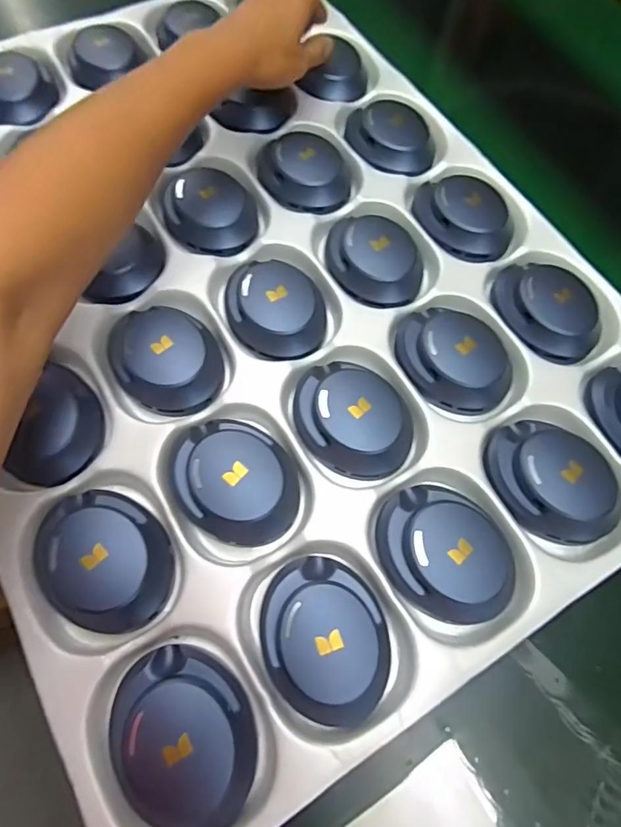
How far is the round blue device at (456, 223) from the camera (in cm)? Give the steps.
Opposite edges: (412, 214), (509, 214)
Real size ≈ 8.2 cm
Apparent size = 509 − 412 = 97 px
Focal length ≈ 510 px
Depth = focal length × real size ÷ apparent size = 510 × 8.2 ÷ 97 = 43.1 cm
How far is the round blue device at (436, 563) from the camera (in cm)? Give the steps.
Opposite edges: (378, 554), (512, 554)
Real size ≈ 8.5 cm
Apparent size = 512 − 378 = 134 px
Depth = focal length × real size ÷ apparent size = 510 × 8.5 ÷ 134 = 32.4 cm
